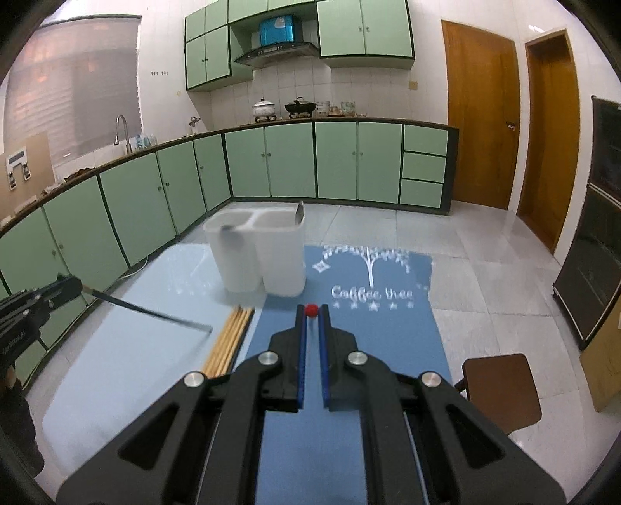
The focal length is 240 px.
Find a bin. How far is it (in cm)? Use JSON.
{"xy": [233, 249], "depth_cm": 33.8}
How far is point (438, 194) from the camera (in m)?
1.77
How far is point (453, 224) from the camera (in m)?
1.72
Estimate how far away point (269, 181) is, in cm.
218.7
